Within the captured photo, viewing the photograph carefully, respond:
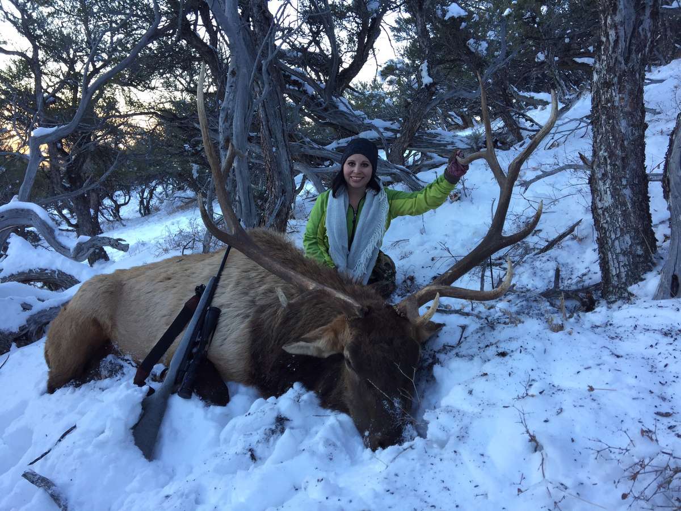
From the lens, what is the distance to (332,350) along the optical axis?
2883 mm

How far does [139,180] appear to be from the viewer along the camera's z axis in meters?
15.6

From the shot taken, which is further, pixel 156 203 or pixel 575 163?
pixel 156 203

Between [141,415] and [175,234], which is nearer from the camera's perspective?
[141,415]

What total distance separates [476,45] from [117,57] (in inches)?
259

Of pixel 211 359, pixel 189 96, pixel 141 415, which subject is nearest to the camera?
pixel 141 415

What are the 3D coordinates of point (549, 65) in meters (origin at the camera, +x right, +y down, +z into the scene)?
(4.01, -3.66, 8.05)

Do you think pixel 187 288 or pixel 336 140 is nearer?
pixel 187 288

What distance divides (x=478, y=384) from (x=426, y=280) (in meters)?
2.41

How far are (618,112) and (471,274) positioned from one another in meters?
1.93

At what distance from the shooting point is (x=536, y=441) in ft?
5.69

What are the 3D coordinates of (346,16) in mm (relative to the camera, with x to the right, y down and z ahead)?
(104, -4183, 7320)

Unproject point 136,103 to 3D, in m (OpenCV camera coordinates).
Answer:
(-4.89, -3.65, 10.03)

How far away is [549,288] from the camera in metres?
3.57

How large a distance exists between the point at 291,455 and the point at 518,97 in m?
9.20

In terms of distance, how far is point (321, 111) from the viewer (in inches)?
293

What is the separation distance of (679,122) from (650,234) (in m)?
0.75

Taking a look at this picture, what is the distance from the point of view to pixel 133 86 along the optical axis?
27.2 feet

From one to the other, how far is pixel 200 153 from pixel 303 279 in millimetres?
7613

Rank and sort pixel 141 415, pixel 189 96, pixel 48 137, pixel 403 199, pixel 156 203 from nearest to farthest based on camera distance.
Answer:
1. pixel 141 415
2. pixel 403 199
3. pixel 48 137
4. pixel 189 96
5. pixel 156 203

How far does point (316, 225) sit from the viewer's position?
4.34 metres

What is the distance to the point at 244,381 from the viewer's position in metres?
3.29

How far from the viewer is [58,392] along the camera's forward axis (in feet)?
11.9
